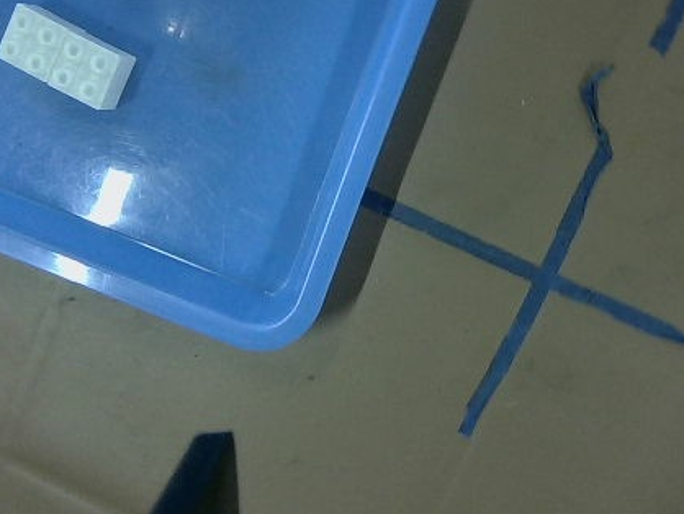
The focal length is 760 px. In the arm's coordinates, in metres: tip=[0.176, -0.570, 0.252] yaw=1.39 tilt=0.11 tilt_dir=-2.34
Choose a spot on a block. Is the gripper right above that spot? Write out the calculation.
Block: at (41, 45)
Where the gripper would land: (474, 254)
Error right in the image ≈ -0.229 m
Error up in the image ≈ 0.118 m
Image right, in the arm's axes = (cos(yaw), sin(yaw)) = (cos(1.39), sin(1.39)) = (0.180, 0.984)
Image up, in the arm's axes = (-sin(yaw), cos(yaw)) = (-0.984, 0.180)
Move = error right * image right + error up * image up = -0.229 * (0.180, 0.984) + 0.118 * (-0.984, 0.180) = (-0.157, -0.204) m
Target = tip + move = (0.176, -0.570) + (-0.157, -0.204) = (0.019, -0.774) m
Distance to move = sqrt((-0.157)^2 + (-0.204)^2) = 0.257 m
Lined up (within 0.02 m)? 0.257 >= 0.02, so no
